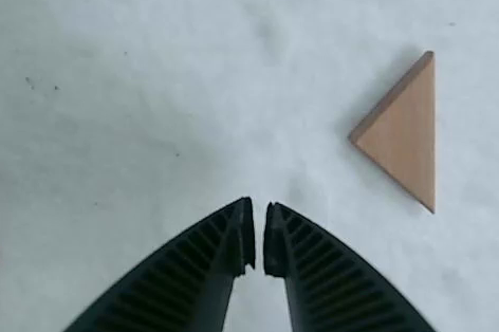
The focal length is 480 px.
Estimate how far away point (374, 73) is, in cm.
14.1
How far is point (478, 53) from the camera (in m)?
0.138
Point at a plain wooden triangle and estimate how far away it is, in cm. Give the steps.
Location: (404, 133)
Opposite edges: (351, 131), (435, 131)
Size in the image = 435 − 351 = 84 px
Real size ≈ 2.4 cm
Depth = focal length × real size ÷ size in the image = 480 × 2.4 ÷ 84 = 13.7 cm
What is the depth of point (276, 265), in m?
0.115
